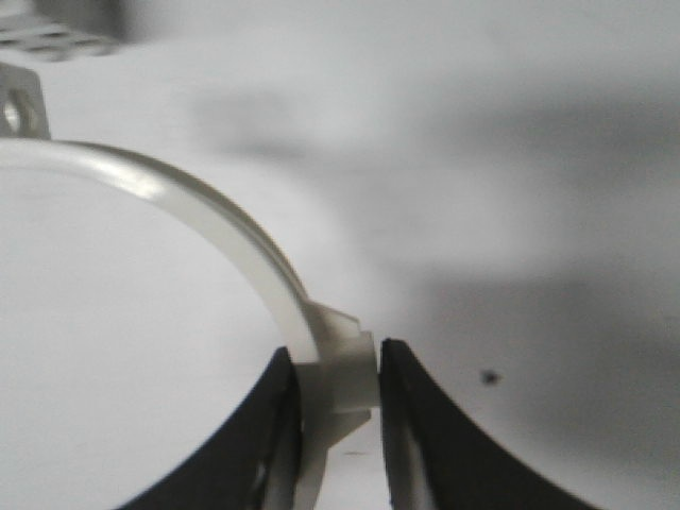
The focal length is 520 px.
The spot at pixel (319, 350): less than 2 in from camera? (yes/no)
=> no
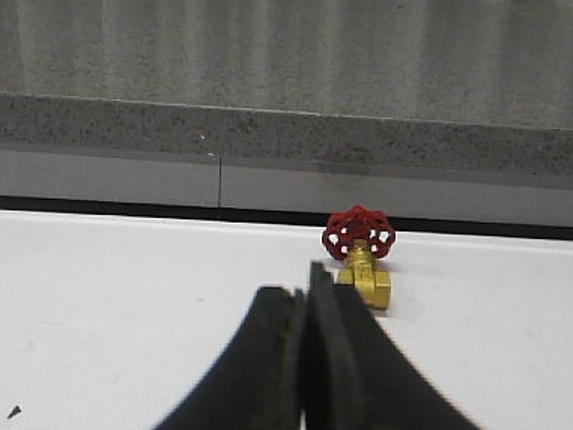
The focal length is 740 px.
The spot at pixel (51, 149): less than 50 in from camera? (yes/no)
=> yes
